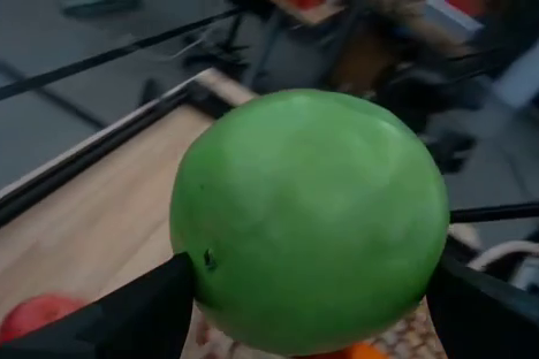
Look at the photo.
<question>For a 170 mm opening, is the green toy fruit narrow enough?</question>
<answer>Yes.</answer>
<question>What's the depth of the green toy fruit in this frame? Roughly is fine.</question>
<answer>Approximately 85 mm.</answer>
